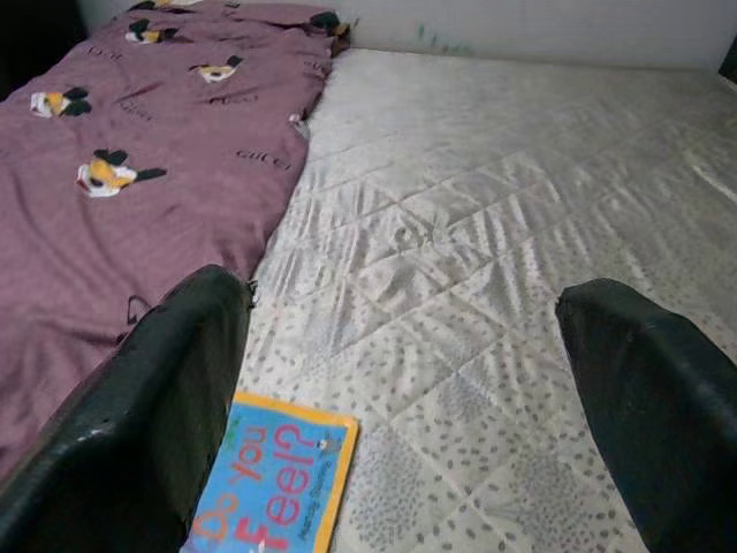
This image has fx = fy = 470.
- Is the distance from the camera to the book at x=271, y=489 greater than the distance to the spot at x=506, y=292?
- No
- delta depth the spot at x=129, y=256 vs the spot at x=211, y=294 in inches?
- Approximately 20.0 in
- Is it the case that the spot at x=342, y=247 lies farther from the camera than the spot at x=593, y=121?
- No
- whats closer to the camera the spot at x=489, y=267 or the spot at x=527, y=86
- The spot at x=489, y=267
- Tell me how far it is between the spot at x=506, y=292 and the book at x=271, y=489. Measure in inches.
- Approximately 14.7 in
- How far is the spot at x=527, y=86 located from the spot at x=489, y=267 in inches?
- Approximately 29.1 in
